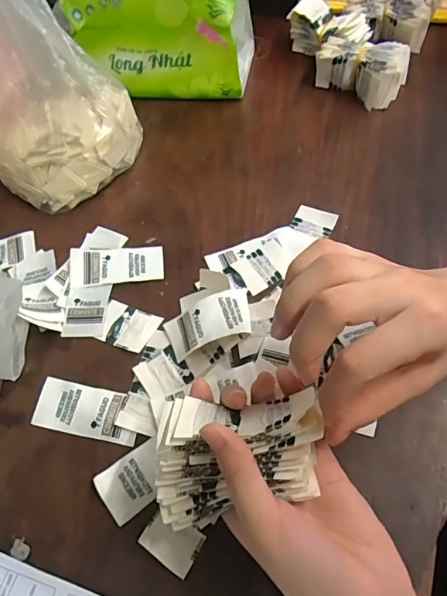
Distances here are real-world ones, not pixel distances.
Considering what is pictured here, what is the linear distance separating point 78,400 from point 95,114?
24.6 cm

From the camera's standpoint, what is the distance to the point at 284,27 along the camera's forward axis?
1.692 feet

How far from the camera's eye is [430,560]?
25.9 cm

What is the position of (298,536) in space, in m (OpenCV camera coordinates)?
(0.035, 0.113, 0.210)

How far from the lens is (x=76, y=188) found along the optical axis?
15.97 inches

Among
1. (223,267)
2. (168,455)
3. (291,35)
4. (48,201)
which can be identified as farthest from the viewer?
(291,35)

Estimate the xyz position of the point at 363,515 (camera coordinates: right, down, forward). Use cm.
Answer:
(7.4, 11.5, 23.5)

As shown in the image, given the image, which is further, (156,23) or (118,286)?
(156,23)

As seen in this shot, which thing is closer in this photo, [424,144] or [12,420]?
[12,420]

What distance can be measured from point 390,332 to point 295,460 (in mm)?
84

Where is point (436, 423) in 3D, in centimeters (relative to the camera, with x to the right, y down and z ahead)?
(14.2, 8.4, 29.5)

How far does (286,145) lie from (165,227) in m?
0.149

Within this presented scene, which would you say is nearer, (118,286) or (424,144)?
(118,286)

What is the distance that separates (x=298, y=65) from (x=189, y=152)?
0.591 ft

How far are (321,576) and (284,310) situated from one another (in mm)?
123

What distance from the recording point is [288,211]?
0.395m

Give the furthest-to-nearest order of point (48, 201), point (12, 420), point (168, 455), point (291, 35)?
1. point (291, 35)
2. point (48, 201)
3. point (12, 420)
4. point (168, 455)

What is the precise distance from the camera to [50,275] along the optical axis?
37.3cm

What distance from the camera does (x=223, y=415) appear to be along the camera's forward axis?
0.822 ft

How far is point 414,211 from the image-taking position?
37.9 cm

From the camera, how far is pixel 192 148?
1.462 feet

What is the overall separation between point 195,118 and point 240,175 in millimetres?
95

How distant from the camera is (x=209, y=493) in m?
0.238
